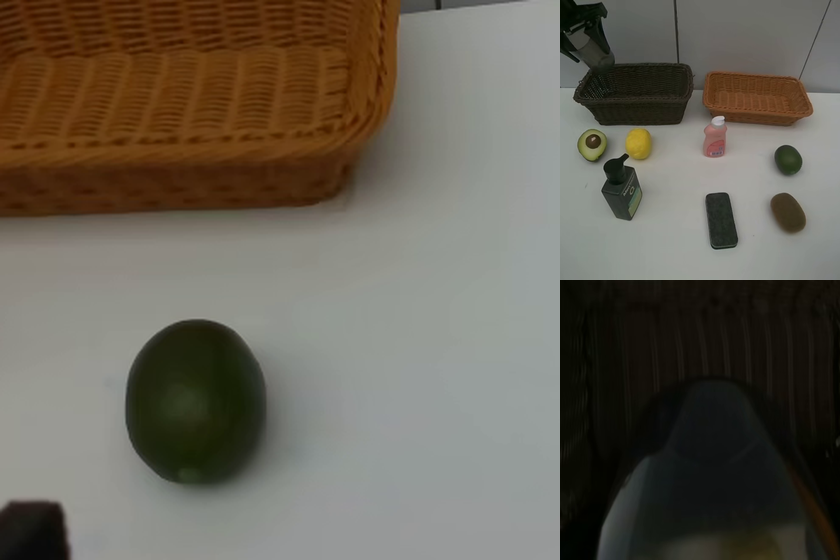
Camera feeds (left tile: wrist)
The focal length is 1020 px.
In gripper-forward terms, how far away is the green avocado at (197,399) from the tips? Close to 10.3 inches.
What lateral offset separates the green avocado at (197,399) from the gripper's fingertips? Just about 3.3 inches left.
